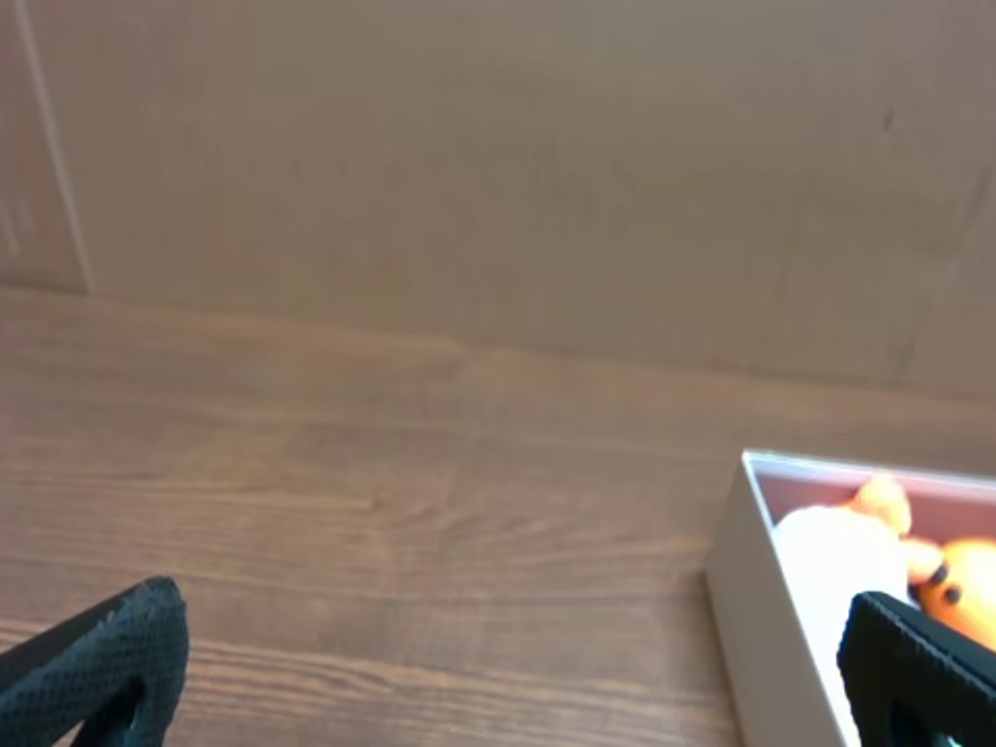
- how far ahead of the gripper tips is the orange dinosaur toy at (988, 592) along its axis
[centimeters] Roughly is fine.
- 20 centimeters
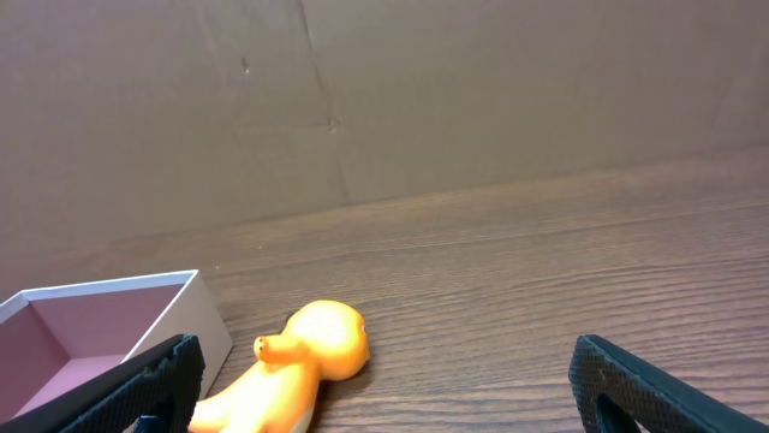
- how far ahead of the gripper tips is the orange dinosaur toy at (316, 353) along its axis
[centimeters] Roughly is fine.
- 15 centimeters
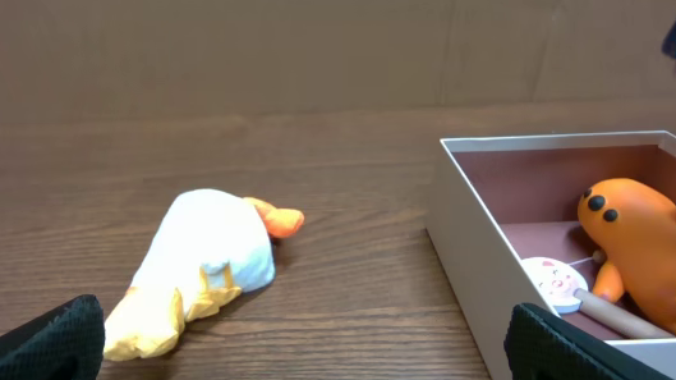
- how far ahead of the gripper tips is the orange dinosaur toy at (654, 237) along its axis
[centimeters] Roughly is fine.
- 16 centimeters
